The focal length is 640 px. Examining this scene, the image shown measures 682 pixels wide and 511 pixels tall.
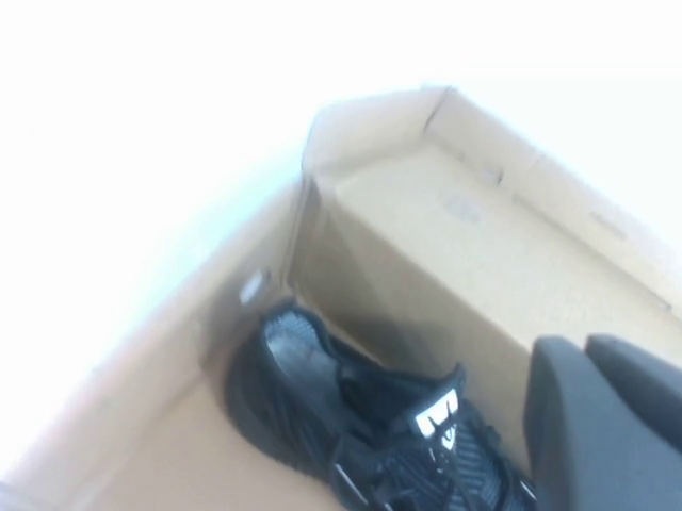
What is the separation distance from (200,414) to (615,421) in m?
0.328

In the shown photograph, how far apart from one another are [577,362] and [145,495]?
1.017 feet

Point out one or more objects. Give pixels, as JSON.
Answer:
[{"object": "shoe", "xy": [321, 427]}]

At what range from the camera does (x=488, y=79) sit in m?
0.520

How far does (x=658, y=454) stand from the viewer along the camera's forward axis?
77mm

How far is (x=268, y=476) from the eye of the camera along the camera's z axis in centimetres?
37.6

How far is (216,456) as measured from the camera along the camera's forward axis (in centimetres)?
37.4

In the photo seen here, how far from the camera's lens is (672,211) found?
1.545 ft

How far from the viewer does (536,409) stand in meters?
0.117

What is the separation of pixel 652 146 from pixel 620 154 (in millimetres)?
26

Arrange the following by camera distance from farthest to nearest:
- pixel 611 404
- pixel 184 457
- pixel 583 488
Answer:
pixel 184 457 > pixel 611 404 > pixel 583 488

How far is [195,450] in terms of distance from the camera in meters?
0.373

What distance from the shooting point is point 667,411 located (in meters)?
0.091

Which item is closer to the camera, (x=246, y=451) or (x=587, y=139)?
(x=246, y=451)

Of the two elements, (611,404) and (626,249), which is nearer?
(611,404)

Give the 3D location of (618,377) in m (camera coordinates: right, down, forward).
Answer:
(0.044, 0.018, 0.100)

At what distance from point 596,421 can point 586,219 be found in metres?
0.453

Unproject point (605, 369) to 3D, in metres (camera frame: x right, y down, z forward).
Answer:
(0.043, 0.017, 0.102)
